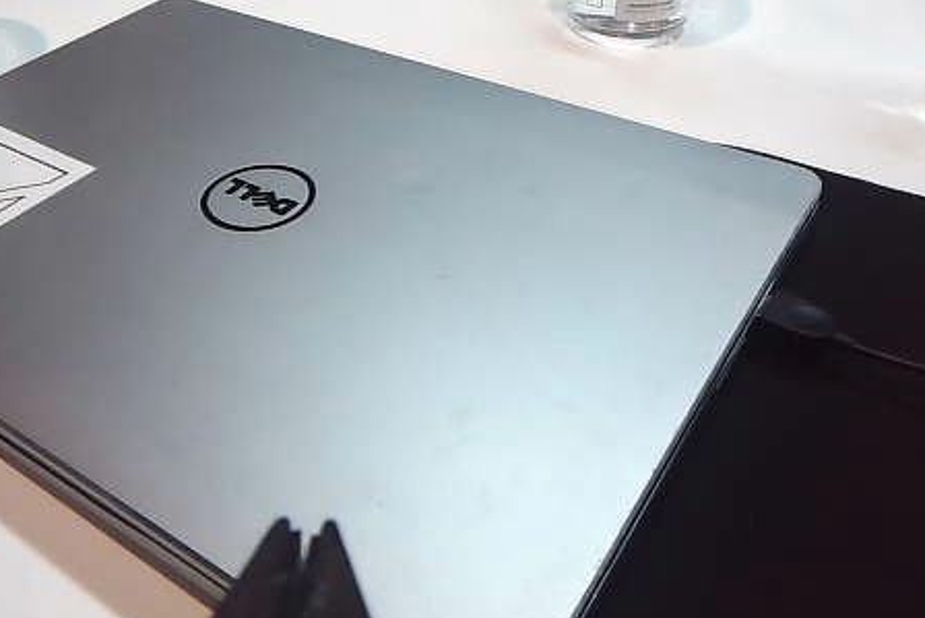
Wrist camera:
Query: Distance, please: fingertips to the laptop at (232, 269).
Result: Looks like 0.207 meters.
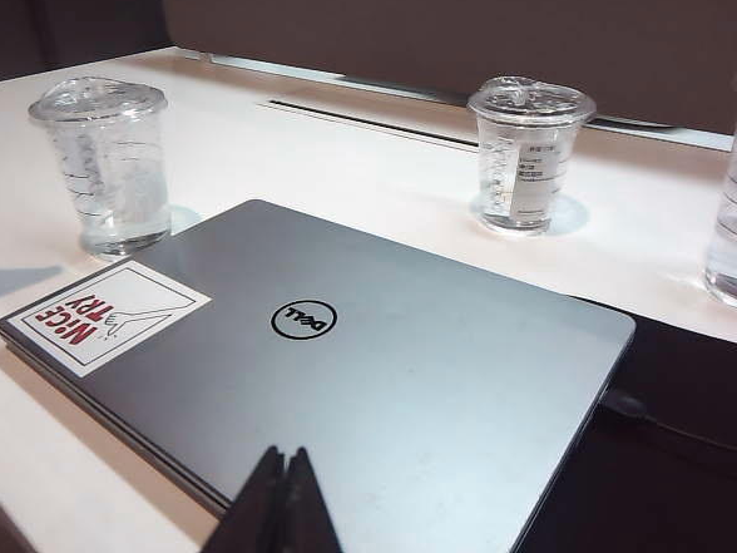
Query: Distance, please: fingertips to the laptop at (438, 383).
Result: Looks like 0.212 meters.
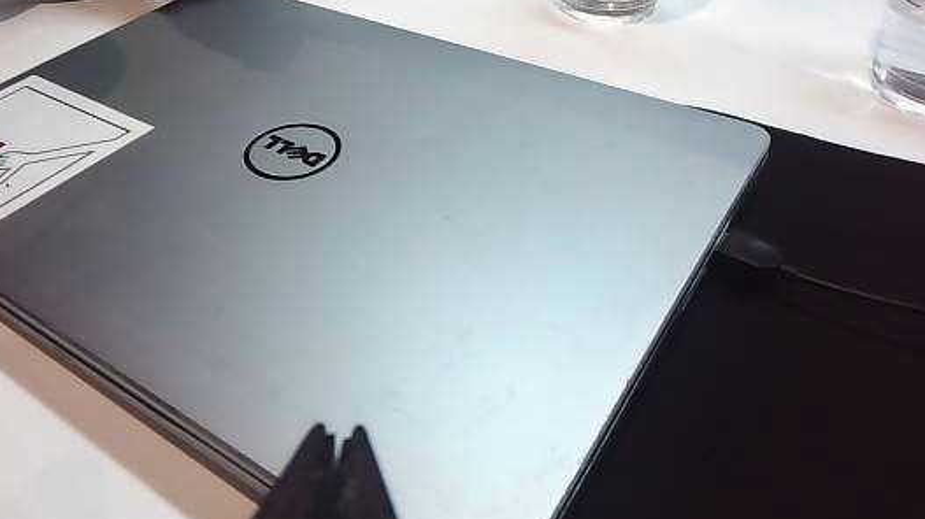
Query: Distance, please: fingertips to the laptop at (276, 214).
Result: Looks like 0.207 meters.
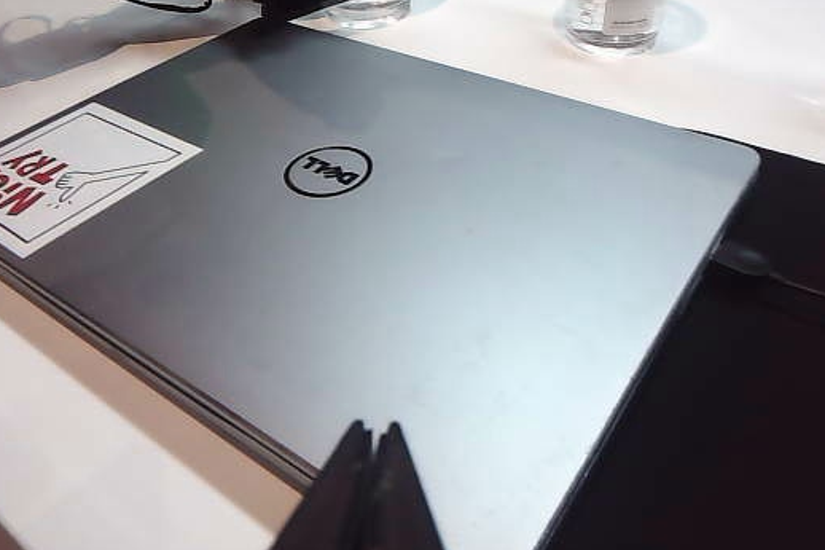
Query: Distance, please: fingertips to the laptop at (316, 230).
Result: Looks like 0.207 meters.
